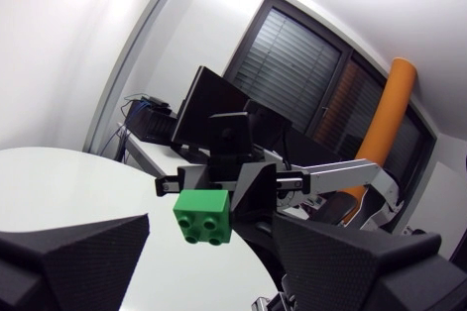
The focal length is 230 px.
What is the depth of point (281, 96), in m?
2.627
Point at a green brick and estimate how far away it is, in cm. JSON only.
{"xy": [201, 217], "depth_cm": 13.0}
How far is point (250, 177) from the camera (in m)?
0.181
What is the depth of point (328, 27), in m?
2.275
